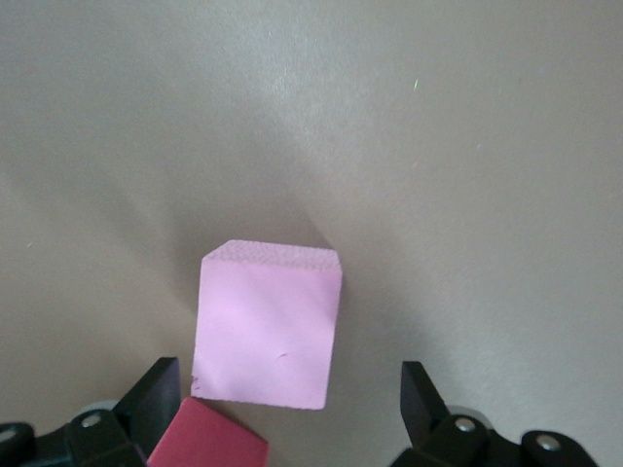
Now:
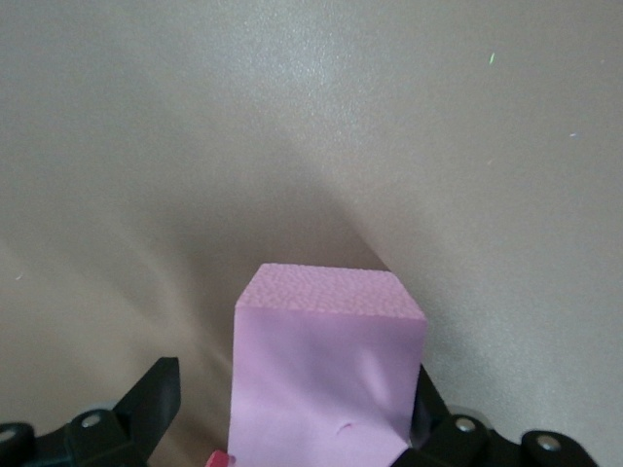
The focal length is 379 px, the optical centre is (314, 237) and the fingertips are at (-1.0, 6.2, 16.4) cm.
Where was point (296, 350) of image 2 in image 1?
[246, 294]
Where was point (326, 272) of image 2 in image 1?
[280, 247]
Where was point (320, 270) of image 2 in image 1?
[276, 246]
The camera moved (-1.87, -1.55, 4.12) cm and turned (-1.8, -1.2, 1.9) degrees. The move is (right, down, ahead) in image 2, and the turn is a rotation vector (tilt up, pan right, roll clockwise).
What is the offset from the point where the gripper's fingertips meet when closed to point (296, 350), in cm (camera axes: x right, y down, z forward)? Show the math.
Same point in image 1: (246, 294)
Lens distortion: small
With the camera's turn undone = (246, 294) rotated by (1.8, 1.2, -1.9) degrees = (256, 284)
Parallax in y = 284 - 350 = -66 px
Pixels from centre = 284 - 237 = 47 px
Depth = (focal length × move down - pixels from centre × move ahead) / parallax = (379 × (-1.55) - 47 × 4.12) / (-66) = (-587.45 - 193.64) / (-66) = -781.09 / (-66) = 11.8 cm
Right of the camera = (x - centre x) × depth / focal length = (296 - 314) × 11.8 / 379 = -0.6 cm
Down from the camera = (y - centre y) × depth / focal length = (350 - 237) × 11.8 / 379 = 3.5 cm
From the fingertips = (right, down, depth) - fingertips = (-0.6, 3.5, 11.8) - (-1.0, 6.2, 16.4) = (0.4, -2.7, -4.6) cm
Would closing now pinch that exact spot? no
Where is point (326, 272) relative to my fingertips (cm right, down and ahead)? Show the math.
Same point in image 1: (280, 247)
Lens distortion: small
With the camera's turn undone = (280, 247) rotated by (1.8, 1.2, -1.9) degrees = (288, 236)
Parallax in x = 288 - 326 = -38 px
Pixels from centre = 288 - 314 = -26 px
Depth = (focal length × move right - pixels from centre × move ahead) / parallax = (379 × (-1.87) - (-26) × 4.12) / (-38) = (-708.73 - (-107.12)) / (-38) = -601.61 / (-38) = 15.8 cm
Right of the camera = (x - centre x) × depth / focal length = (326 - 314) × 15.8 / 379 = 0.5 cm
Down from the camera = (y - centre y) × depth / focal length = (272 - 237) × 15.8 / 379 = 1.5 cm
From the fingertips = (right, down, depth) - fingertips = (0.5, 1.5, 15.8) - (-1.0, 6.2, 16.4) = (1.5, -4.7, -0.6) cm
Would closing now pinch that exact spot? no
